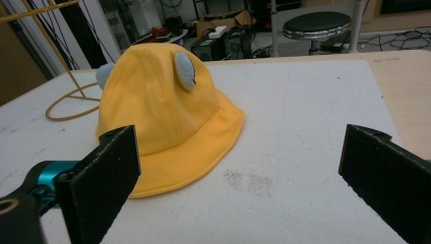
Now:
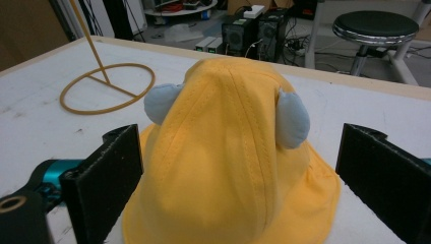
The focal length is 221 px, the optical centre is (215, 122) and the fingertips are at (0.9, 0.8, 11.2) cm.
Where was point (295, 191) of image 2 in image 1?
[209, 123]
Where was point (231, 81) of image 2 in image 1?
[143, 52]
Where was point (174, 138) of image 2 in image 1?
[114, 91]
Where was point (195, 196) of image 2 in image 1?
[130, 120]
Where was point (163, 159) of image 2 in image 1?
[107, 102]
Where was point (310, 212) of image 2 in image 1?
[219, 133]
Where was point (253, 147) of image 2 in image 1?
[158, 83]
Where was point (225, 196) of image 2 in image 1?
[147, 117]
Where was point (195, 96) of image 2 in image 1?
[124, 65]
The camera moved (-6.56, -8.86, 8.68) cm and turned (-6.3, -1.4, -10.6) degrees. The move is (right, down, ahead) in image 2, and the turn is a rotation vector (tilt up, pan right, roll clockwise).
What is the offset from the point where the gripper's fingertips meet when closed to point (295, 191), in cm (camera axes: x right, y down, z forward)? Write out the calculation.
In image 1: (209, 123)
Lens distortion: small
Corrected for the turn = (209, 123) rotated by (6.3, 1.4, 10.6) degrees = (217, 98)
Disparity in y = 98 - 191 = -93 px
Pixels from centre = 98 - 122 = -24 px
Depth = (focal length * move down - pixels from centre * move ahead) / disparity = (221 * (-8.86) - (-24) * 8.68) / (-93) = (-1958.06 - (-208.32)) / (-93) = -1749.74 / (-93) = 18.8 cm
Right of the camera = (x - centre x) * depth / focal length = (295 - 215) * 18.8 / 221 = 6.8 cm
Down from the camera = (y - centre y) * depth / focal length = (191 - 122) * 18.8 / 221 = 5.9 cm
Offset = (right, down, depth) - fingertips = (6.8, 5.9, 18.8) - (0.9, 0.8, 11.2) = (5.9, 5.1, 7.6) cm
Between the fingers? no
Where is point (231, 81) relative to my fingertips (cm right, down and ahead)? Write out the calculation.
In image 1: (143, 52)
Lens distortion: small
Corrected for the turn = (143, 52) rotated by (6.3, 1.4, 10.6) degrees = (163, 13)
Disparity in x = 163 - 231 = -68 px
Pixels from centre = 163 - 215 = -52 px
Depth = (focal length * move right - pixels from centre * move ahead) / disparity = (221 * (-6.56) - (-52) * 8.68) / (-68) = (-1449.76 - (-451.36)) / (-68) = -998.4 / (-68) = 14.7 cm
Right of the camera = (x - centre x) * depth / focal length = (231 - 215) * 14.7 / 221 = 1.1 cm
Down from the camera = (y - centre y) * depth / focal length = (81 - 122) * 14.7 / 221 = -2.7 cm
Offset = (right, down, depth) - fingertips = (1.1, -2.7, 14.7) - (0.9, 0.8, 11.2) = (0.2, -3.5, 3.5) cm
Between the fingers? no
